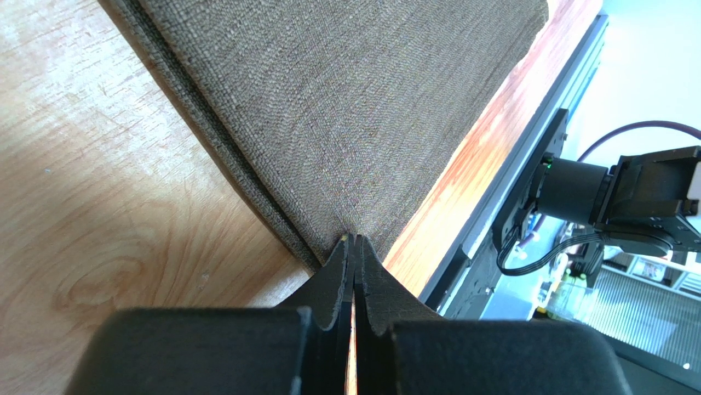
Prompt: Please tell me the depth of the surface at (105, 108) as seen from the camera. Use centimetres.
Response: roughly 7.4 centimetres

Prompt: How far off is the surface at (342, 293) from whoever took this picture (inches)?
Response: roughly 3.5 inches

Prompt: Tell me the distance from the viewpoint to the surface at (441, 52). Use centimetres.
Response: roughly 17.4 centimetres

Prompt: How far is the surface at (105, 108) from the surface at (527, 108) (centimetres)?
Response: roughly 32.5 centimetres

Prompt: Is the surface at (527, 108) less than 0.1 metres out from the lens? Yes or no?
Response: no

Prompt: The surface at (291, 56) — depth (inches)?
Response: roughly 4.2 inches

